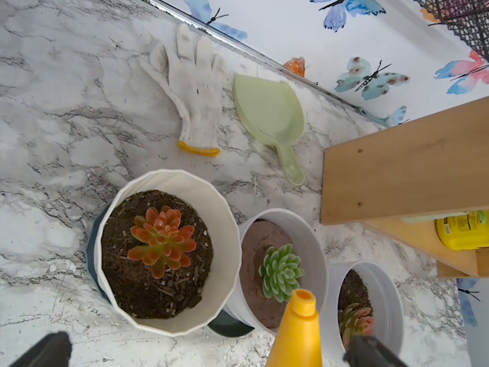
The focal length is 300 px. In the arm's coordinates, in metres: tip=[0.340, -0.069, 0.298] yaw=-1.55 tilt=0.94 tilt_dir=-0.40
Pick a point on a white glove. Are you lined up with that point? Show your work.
White glove: at (192, 94)
Where the gripper would land, going straight down: (84, 315)
Gap right in the image ~ 0.115 m
Gap up in the image ~ 0.294 m
Image right, in the arm's axes = (cos(yaw), sin(yaw)) = (cos(-1.55), sin(-1.55)) = (0.021, -1.000)
Image up, in the arm's axes = (-sin(yaw), cos(yaw)) = (1.000, 0.021)
Move = gap right * image right + gap up * image up = 0.115 * (0.021, -1.000) + 0.294 * (1.000, 0.021) = (0.296, -0.109) m
New position = tip + move = (0.340, -0.069) + (0.296, -0.109) = (0.636, -0.178) m
Length of the move = sqrt(0.296**2 + (-0.109)**2) = 0.315 m
Lined up (within 0.02 m)? 0.315 >= 0.02, so no
